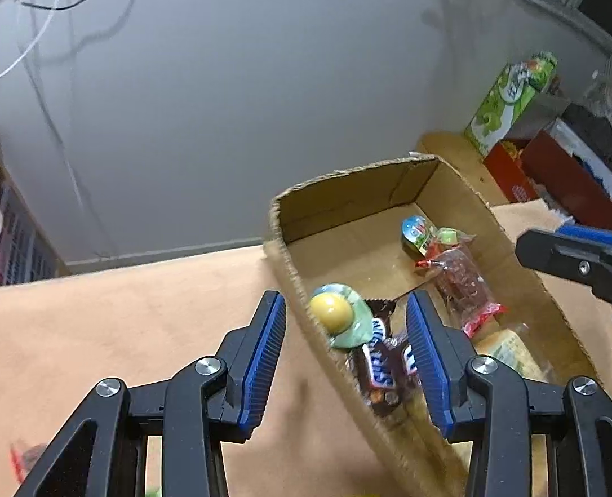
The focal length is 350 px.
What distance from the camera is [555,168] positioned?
62.4 cm

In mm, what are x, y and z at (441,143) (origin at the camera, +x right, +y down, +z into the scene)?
(342, -263, 803)

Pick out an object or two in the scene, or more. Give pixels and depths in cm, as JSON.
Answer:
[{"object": "cloth", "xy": [71, 332], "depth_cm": 20.3}, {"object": "small jelly cup", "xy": [412, 228], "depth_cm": 27.4}, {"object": "open cardboard box", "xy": [353, 180], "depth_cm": 25.0}, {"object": "green packet", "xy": [358, 323], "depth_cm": 22.6}]

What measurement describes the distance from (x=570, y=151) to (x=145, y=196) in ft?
3.407

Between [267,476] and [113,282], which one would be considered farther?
[113,282]

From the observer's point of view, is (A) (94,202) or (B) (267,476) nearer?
(B) (267,476)

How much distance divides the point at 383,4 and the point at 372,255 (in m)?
0.462

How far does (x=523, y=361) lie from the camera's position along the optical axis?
0.214 metres

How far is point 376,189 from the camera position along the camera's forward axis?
0.276m

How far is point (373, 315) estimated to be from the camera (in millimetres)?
235

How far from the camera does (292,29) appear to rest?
48.1 cm

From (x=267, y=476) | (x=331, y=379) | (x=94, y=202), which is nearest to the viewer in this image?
(x=267, y=476)

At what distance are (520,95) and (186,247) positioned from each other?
0.959 metres

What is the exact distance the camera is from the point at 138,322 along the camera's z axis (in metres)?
0.220

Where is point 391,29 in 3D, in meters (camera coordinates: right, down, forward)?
(0.147, -0.392, 0.518)

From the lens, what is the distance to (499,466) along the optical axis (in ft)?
0.150

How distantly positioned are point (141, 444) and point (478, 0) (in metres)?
0.757

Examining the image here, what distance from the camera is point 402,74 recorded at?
0.623 m
